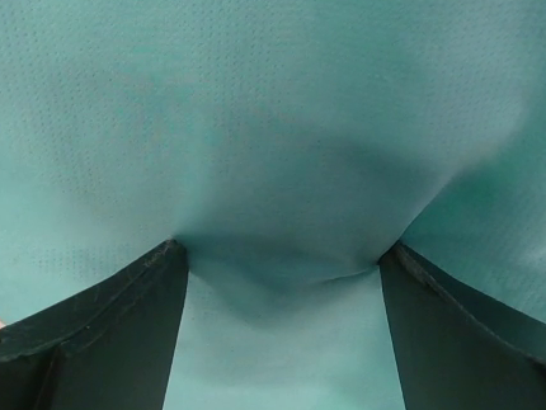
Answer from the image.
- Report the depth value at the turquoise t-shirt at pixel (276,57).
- 11.3 cm
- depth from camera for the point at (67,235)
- 15.9 cm
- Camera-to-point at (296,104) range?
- 11.9 cm
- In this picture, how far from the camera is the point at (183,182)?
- 13.7 cm
